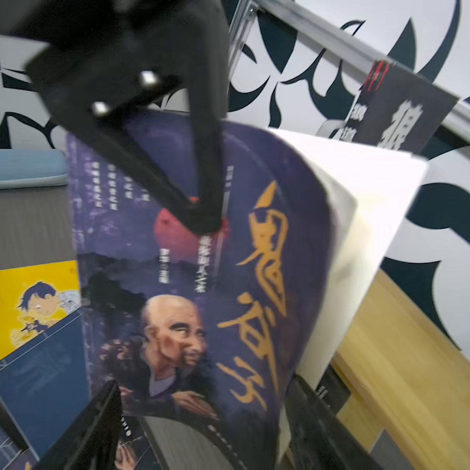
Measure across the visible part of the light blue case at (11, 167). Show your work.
Actual span: about 7.5 cm
Edge pixels: (11, 149), (13, 187)
Span in pixels = sqrt((13 - 11)^2 + (187 - 149)^2) = 38 px
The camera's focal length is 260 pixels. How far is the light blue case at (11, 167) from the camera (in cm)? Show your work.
Depth = focal length * actual span / span in pixels = 260 * 7.5 / 38 = 51.3 cm
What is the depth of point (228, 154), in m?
0.108
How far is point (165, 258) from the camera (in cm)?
14.3
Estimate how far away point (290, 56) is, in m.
0.551
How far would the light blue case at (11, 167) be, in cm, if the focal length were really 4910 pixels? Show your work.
Depth = focal length * actual span / span in pixels = 4910 * 7.5 / 38 = 969.1 cm
